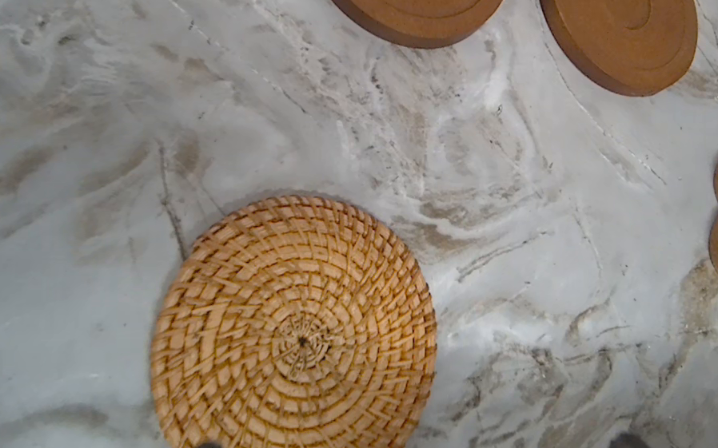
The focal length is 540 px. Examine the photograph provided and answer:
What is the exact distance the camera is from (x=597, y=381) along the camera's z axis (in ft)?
0.823

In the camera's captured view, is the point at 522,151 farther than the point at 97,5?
Yes

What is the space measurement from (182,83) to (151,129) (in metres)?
0.021

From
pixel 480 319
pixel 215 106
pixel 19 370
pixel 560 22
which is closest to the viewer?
pixel 19 370

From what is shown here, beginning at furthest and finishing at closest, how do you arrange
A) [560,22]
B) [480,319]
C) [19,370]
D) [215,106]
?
[560,22], [480,319], [215,106], [19,370]

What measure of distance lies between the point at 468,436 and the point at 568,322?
69mm

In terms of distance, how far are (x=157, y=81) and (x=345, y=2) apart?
0.277 ft

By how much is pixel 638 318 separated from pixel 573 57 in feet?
0.426

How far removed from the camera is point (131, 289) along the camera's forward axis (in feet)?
0.664

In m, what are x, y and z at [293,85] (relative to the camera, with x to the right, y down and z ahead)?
(-0.027, -0.055, 0.228)

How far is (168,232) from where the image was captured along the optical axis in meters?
0.208

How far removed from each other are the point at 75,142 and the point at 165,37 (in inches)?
1.95

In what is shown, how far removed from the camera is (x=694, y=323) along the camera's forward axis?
273 mm

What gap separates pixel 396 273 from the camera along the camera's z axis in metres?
0.225

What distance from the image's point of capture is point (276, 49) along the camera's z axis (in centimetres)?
22.8

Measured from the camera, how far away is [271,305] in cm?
21.0

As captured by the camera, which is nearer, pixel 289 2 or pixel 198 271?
pixel 198 271

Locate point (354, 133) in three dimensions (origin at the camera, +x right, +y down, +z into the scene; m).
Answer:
(-0.001, -0.037, 0.233)

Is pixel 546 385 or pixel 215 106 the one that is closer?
pixel 215 106

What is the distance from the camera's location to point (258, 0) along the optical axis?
0.228m

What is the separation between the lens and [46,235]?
197mm

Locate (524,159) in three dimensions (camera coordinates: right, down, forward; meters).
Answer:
(0.082, -0.030, 0.256)

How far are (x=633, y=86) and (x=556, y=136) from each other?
0.183ft
